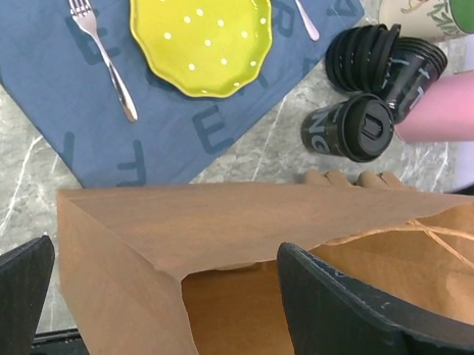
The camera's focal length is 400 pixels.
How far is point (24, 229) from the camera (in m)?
0.44
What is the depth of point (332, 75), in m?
0.59
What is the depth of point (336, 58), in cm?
56.7
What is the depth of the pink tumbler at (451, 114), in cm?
59.1
